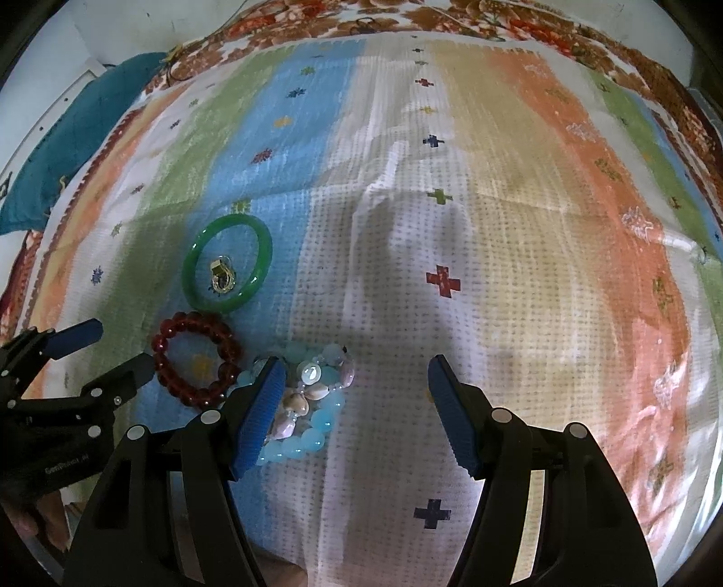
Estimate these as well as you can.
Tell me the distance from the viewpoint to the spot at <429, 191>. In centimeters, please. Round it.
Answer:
16 centimeters from the camera.
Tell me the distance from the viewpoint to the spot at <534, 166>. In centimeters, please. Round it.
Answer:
17 centimeters from the camera.
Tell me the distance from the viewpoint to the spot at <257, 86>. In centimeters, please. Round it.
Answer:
27 centimeters from the camera.
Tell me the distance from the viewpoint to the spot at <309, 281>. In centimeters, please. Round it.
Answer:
15 centimeters from the camera.
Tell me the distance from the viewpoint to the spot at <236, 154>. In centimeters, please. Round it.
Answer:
22 centimeters from the camera.
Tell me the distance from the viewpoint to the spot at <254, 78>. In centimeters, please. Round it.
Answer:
29 centimeters from the camera.
